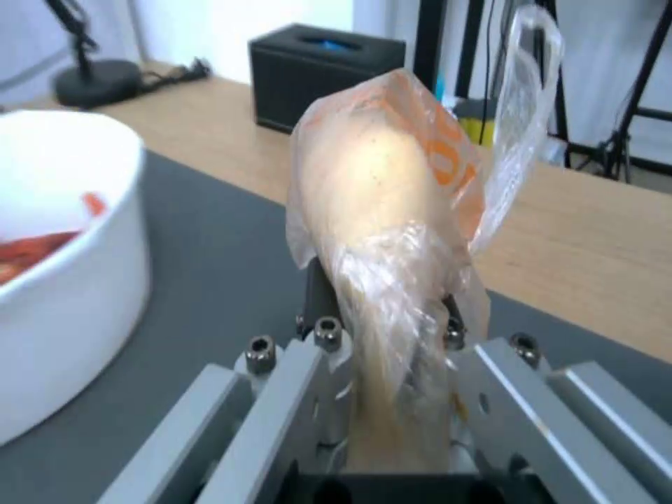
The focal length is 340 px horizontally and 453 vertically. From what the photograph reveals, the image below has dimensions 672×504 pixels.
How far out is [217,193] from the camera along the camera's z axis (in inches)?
15.28

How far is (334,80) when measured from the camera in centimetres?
43.8

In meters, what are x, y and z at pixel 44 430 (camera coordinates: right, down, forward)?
(-0.189, 0.087, 0.215)

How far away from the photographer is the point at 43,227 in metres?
0.321

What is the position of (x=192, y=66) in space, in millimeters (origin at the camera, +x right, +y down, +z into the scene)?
(-289, -271, 665)

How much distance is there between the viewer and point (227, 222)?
0.355 meters

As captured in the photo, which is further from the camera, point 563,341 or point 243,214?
point 243,214

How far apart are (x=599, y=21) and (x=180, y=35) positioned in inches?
94.97

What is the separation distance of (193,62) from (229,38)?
0.084m

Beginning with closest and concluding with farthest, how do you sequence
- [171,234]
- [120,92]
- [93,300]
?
[93,300]
[171,234]
[120,92]

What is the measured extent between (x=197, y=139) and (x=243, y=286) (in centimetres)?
26.0

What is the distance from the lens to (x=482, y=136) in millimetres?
749

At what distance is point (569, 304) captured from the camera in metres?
0.286

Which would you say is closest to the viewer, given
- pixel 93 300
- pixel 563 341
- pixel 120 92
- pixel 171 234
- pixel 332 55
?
pixel 93 300

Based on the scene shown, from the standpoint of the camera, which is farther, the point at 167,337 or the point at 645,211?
the point at 645,211

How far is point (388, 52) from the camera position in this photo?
444 millimetres

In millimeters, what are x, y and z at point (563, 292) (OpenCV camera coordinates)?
(197, 28, 295)

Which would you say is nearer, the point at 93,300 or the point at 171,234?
the point at 93,300

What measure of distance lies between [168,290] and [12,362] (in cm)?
11.7

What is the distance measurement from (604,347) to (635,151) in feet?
8.518

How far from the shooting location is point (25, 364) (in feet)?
0.612

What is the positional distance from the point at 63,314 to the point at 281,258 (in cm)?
16.5

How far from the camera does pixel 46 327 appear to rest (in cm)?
18.9
